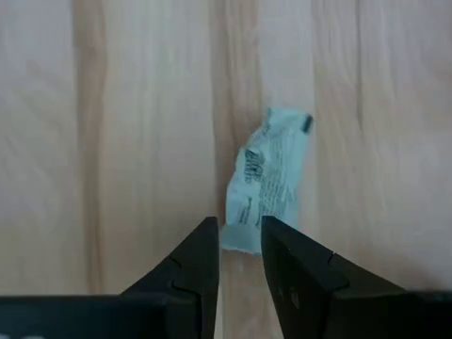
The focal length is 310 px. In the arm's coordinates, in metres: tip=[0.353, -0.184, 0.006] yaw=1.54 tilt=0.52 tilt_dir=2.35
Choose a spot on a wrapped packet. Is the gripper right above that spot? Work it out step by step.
Wrapped packet: at (268, 179)
Where the gripper would land: (236, 225)
Gap right in the image ≈ 0.013 m
Gap up in the image ≈ 0.016 m
Image right, in the arm's axes = (cos(yaw), sin(yaw)) = (cos(1.54), sin(1.54)) = (0.031, 1.000)
Image up, in the arm's axes = (-sin(yaw), cos(yaw)) = (-1.000, 0.031)
Move = gap right × image right + gap up × image up = 0.013 × (0.031, 1.000) + 0.016 × (-1.000, 0.031) = (-0.016, 0.013) m
Goal = tip + move = (0.353, -0.184) + (-0.016, 0.013) = (0.337, -0.171) m
Length of the move = √((-0.016)² + 0.013²) = 0.021 m
Lined up (within 0.02 m)? 0.021 ≥ 0.02, so no
